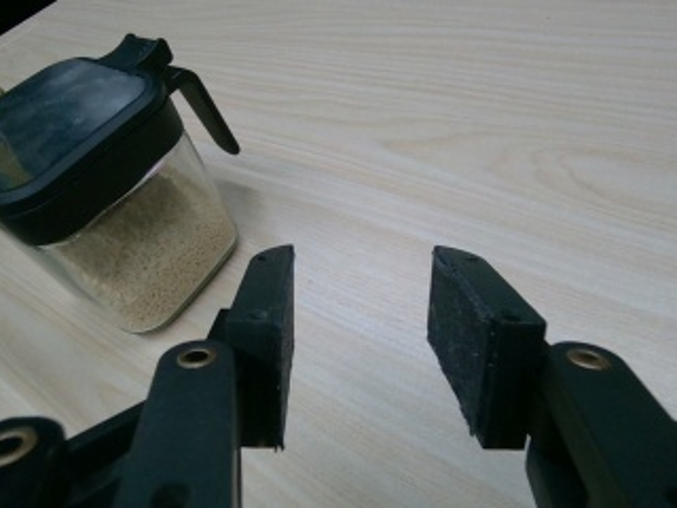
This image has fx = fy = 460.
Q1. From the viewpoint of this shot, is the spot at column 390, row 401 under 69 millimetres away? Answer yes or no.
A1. no

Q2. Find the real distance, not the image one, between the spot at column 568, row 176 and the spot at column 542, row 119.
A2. roughly 43 millimetres

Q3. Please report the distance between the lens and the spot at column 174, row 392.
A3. roughly 59 millimetres

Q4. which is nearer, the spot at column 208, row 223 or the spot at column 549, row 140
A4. the spot at column 208, row 223

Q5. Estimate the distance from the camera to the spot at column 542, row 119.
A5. roughly 240 millimetres

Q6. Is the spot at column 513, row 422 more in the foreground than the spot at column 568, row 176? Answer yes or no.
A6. yes

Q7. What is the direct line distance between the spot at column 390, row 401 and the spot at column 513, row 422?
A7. roughly 95 millimetres

